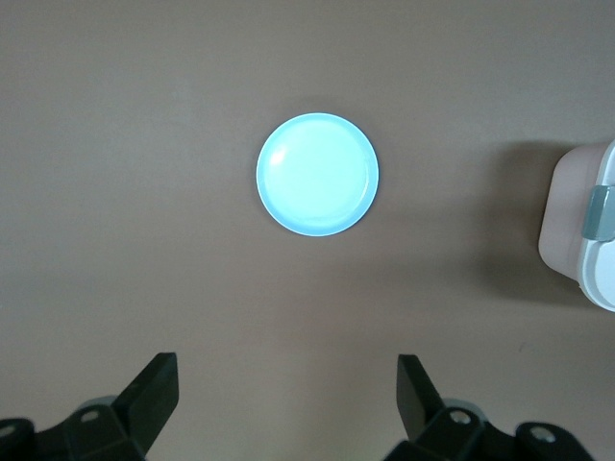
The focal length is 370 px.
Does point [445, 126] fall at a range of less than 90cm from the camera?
Yes.
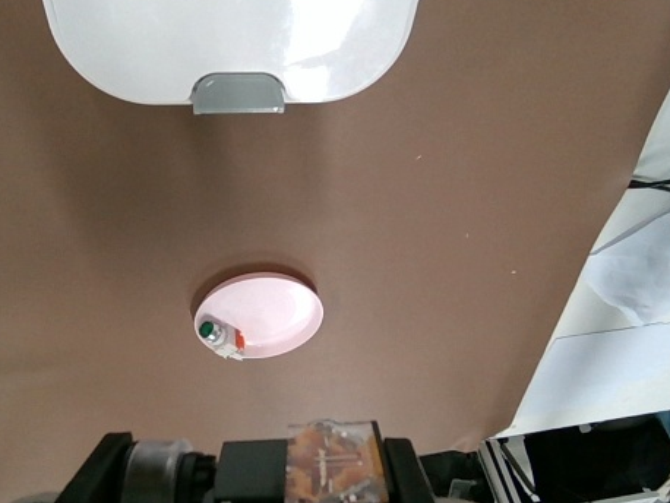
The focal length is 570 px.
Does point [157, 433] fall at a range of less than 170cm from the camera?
Yes.
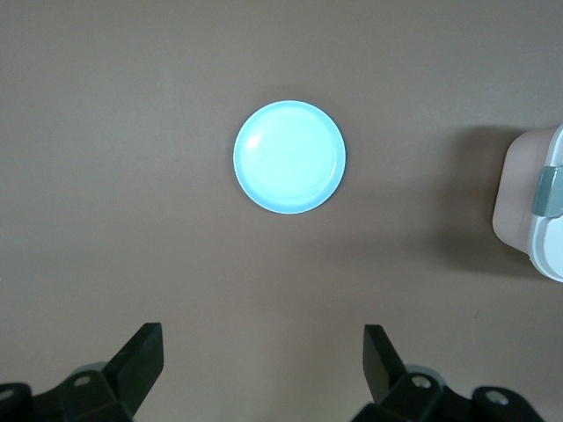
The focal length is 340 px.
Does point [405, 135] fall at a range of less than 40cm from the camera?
No.
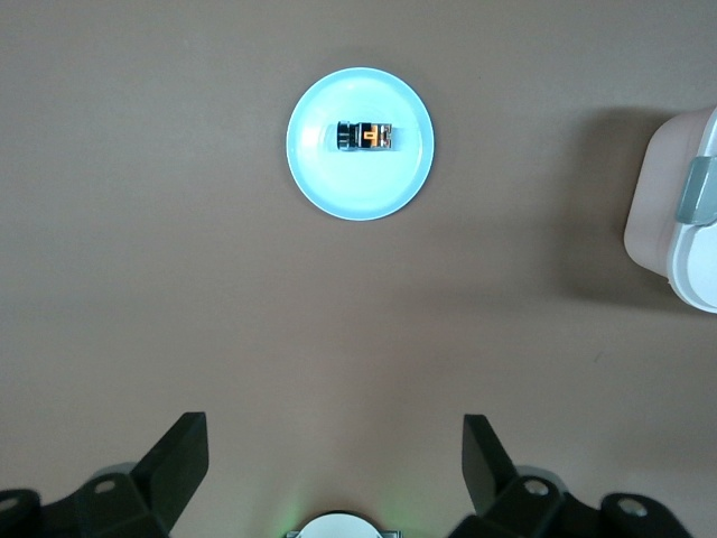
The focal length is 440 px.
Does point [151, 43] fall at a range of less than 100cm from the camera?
Yes.
